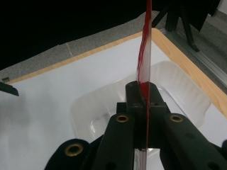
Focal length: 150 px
Q1. How far is pixel (15, 76) from where the picture was taken? Round it. Tell me briefly.
A1. The distance between the lens and pixel (15, 76) is 1.3 m.

Q2. Of the two, pixel (20, 59) and the container near (174, 88), which one is farther back? Answer in a sentence.
A2. When pixel (20, 59) and the container near (174, 88) are compared by camera distance, the farther is pixel (20, 59).

Q3. distance from pixel (187, 34) to the container near (174, 88)? Round it. Answer in a sentence.
A3. Pixel (187, 34) and the container near (174, 88) sit about 1.2 m from each other.

Q4. Depth ordering question: pixel (187, 34) in front of pixel (93, 34) relative to the camera? Return a boolean.
A4. true

Q5. which one closer to camera, pixel (3, 156) or pixel (59, 49)? Answer in a sentence.
A5. From the camera's viewpoint, the closer of pixel (3, 156) and pixel (59, 49) is pixel (3, 156).

Q6. Camera distance of pixel (28, 100)? Round it. Tell me briefly.
A6. The photo places pixel (28, 100) at a depth of 0.4 m.

Q7. What distance is there between pixel (3, 156) and pixel (93, 34)? Round it. Answer in a sentence.
A7. The real-world distance between pixel (3, 156) and pixel (93, 34) is approximately 1.3 m.

